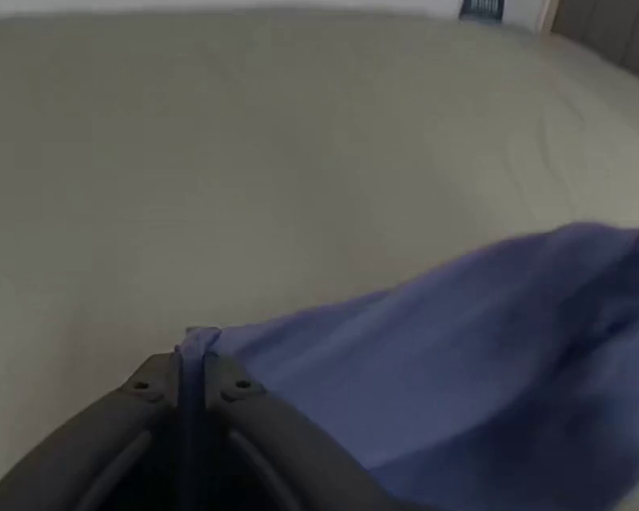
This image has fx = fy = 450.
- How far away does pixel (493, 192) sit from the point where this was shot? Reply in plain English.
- It's 57.4 cm away.
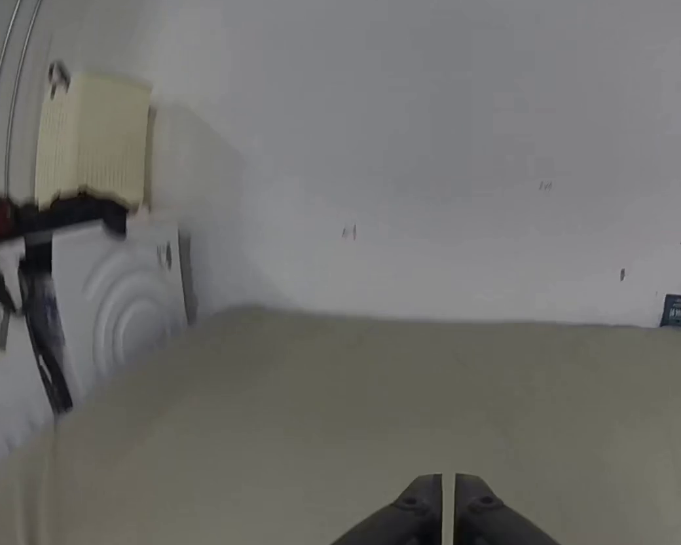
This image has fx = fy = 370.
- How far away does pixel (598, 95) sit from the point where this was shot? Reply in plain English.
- It's 98.6 cm away.
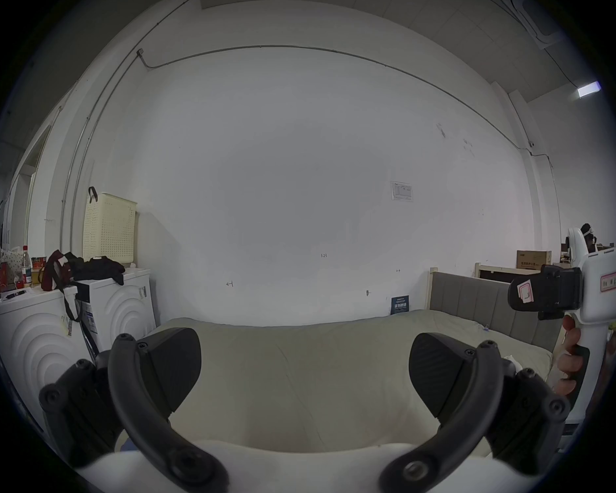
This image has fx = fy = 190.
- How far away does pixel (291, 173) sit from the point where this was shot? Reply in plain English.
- It's 124.6 cm away.
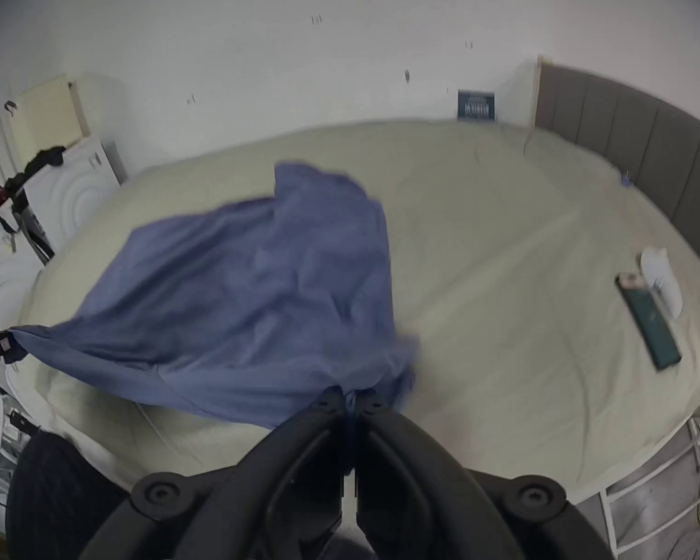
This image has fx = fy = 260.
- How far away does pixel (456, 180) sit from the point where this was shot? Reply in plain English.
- It's 48.4 cm away.
